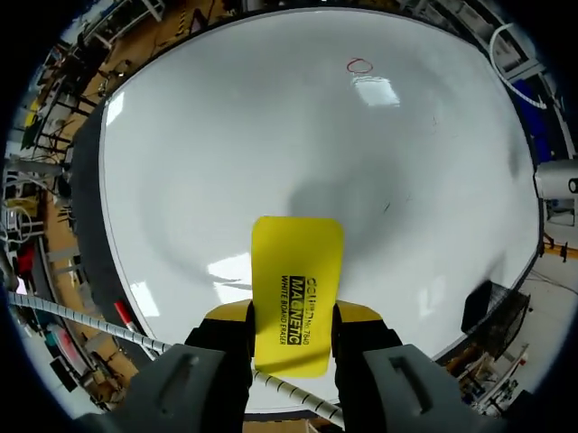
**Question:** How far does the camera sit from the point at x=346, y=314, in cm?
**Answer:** Roughly 9 centimeters.

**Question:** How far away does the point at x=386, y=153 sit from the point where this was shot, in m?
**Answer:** 0.16 meters.

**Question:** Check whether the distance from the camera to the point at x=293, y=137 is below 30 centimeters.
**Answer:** Yes

